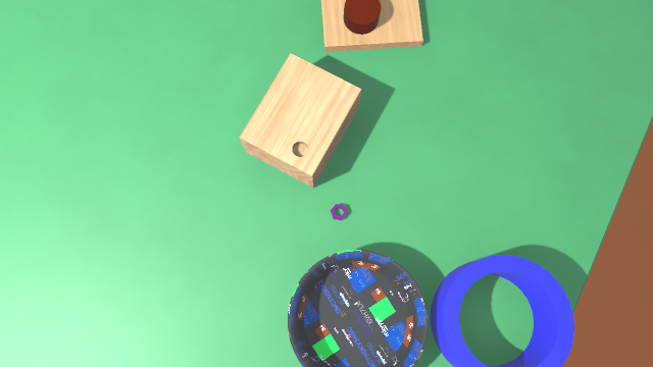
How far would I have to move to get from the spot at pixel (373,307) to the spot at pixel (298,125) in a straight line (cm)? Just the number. 16.7
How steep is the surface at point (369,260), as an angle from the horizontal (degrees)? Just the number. 70
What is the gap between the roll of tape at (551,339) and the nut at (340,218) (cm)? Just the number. 10.1
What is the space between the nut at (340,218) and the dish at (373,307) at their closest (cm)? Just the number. 3.5
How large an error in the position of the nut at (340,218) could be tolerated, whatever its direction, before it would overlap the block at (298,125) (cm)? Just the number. 2.5
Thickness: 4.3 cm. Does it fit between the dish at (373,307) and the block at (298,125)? Yep.
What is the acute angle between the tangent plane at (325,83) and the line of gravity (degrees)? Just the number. 90
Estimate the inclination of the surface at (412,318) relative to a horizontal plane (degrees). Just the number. 65
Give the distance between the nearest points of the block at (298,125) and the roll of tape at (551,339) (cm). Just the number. 13.9
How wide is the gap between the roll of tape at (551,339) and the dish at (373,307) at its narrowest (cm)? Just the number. 0.9
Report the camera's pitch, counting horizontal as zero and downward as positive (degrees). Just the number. 77
